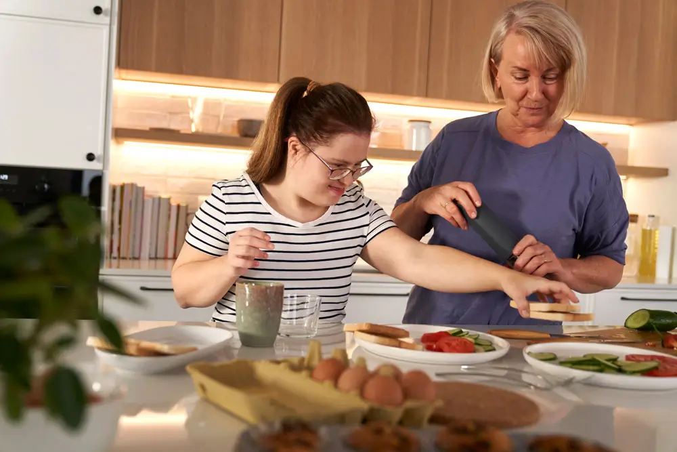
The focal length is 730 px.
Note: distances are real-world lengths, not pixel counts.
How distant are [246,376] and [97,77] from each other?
7.37 ft

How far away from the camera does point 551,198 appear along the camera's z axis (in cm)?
211

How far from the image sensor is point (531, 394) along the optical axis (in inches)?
44.0

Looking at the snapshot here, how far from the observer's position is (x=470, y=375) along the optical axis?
1.18 metres

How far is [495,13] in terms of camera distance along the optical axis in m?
3.64

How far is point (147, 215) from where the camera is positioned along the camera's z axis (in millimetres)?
3355

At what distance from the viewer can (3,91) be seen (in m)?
2.86

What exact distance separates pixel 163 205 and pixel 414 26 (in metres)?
1.47

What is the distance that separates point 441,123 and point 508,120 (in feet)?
5.96

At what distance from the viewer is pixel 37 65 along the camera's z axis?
9.50ft

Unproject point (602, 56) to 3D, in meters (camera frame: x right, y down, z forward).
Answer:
(1.38, -0.88, 3.82)

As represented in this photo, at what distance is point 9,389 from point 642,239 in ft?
12.9

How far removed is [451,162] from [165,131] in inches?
63.8

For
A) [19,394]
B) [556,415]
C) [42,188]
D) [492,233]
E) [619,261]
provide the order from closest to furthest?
[19,394], [556,415], [492,233], [619,261], [42,188]

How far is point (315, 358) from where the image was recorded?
105 cm

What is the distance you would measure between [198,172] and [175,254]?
19.7 inches

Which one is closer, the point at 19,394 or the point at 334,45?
the point at 19,394

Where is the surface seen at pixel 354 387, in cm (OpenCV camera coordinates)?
(2, 20, 90)

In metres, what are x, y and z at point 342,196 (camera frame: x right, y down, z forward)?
(0.01, -0.08, 2.00)

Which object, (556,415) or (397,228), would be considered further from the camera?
(397,228)

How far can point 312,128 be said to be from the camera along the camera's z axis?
5.92 ft

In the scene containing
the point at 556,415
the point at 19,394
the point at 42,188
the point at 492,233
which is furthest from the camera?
the point at 42,188

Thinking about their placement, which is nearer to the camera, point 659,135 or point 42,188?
point 42,188
